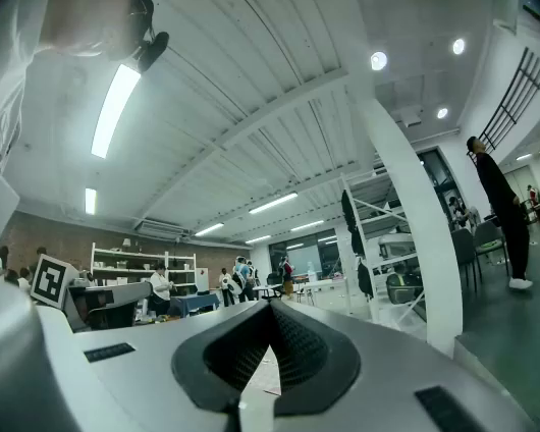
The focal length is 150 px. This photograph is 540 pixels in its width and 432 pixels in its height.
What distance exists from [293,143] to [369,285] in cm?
225.9

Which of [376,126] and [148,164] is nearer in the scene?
[376,126]

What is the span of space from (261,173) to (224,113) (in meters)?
1.452

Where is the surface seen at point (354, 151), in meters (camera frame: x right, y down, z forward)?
(1.624, -1.269, 2.668)

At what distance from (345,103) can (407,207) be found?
5.186 ft

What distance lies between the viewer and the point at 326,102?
1719mm

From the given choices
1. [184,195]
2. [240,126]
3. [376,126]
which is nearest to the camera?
[376,126]

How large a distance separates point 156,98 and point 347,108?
2421 millimetres

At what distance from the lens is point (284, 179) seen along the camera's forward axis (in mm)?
3369

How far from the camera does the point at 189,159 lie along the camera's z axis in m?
2.304

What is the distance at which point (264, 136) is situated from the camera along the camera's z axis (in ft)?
7.133

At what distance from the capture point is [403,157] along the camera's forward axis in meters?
1.112

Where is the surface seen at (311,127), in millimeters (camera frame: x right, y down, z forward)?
(621, -1336, 2124)

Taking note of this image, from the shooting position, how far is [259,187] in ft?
11.521

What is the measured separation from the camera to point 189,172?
2301mm

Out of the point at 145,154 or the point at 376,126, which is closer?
the point at 376,126

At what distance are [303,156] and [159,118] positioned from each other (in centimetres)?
232.9

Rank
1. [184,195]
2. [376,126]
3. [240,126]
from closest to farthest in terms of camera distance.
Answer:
[376,126] → [240,126] → [184,195]

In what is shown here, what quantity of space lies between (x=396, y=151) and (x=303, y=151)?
1.647 meters

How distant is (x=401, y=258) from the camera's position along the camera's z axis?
1117 mm

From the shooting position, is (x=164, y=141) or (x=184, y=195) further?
(x=184, y=195)

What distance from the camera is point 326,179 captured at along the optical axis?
3239 mm

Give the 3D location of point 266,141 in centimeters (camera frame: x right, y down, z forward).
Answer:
(-5.4, -116.8, 227.4)
